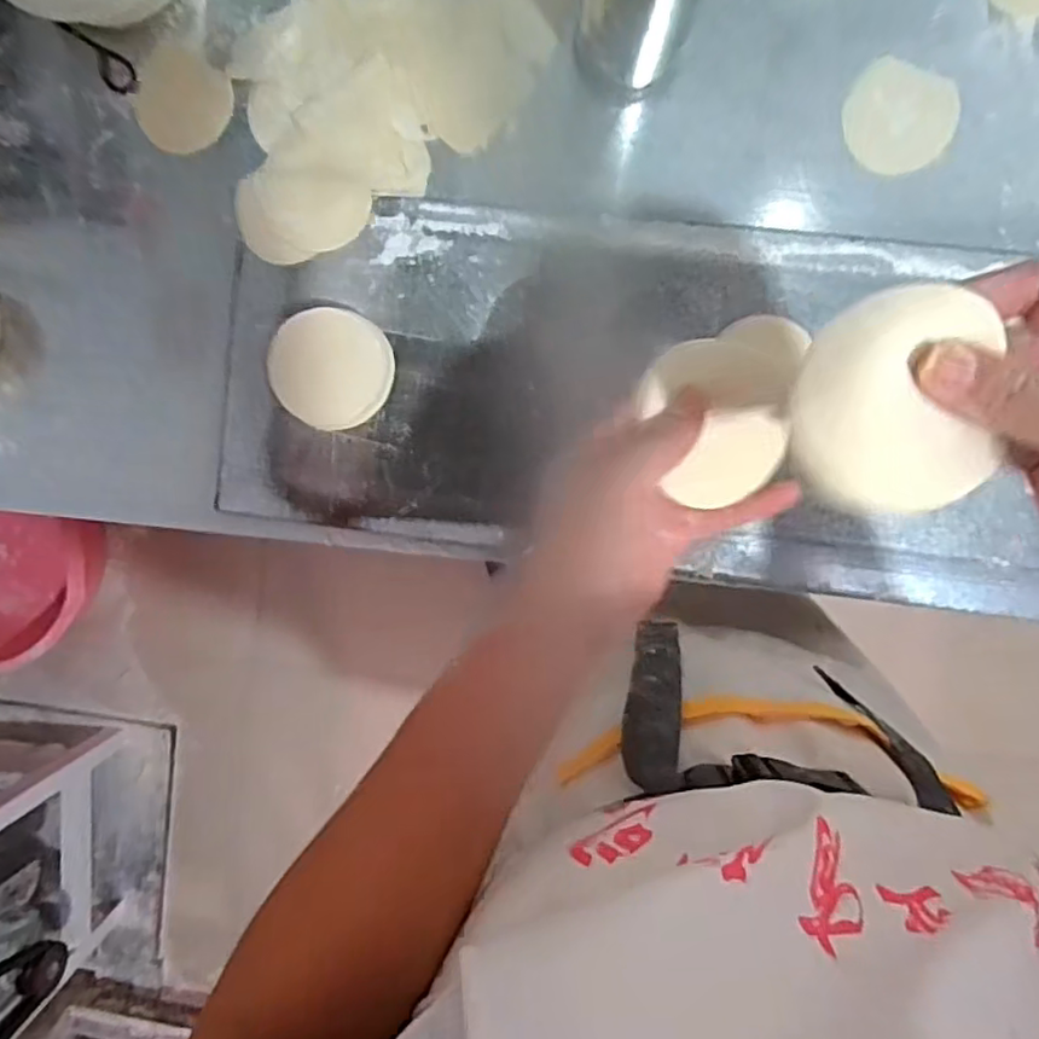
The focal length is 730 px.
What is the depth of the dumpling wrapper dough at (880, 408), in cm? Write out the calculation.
Edges: (899, 285), (899, 516)
Real size ≈ 8.7 cm
Size in the image = 516 - 285 = 231 px
Depth = focal length * real size / size in the image = 730 * 8.7 / 231 = 27.5 cm
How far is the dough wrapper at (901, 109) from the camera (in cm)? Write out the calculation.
Edges: (892, 56), (892, 177)
Real size ≈ 9.2 cm
Size in the image = 177 - 56 = 121 px
Depth = focal length * real size / size in the image = 730 * 9.2 / 121 = 55.5 cm
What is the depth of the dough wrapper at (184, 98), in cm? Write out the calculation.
Edges: (178, 43), (178, 155)
Real size ≈ 9.2 cm
Size in the image = 155 - 43 = 112 px
Depth = focal length * real size / size in the image = 730 * 9.2 / 112 = 60.0 cm
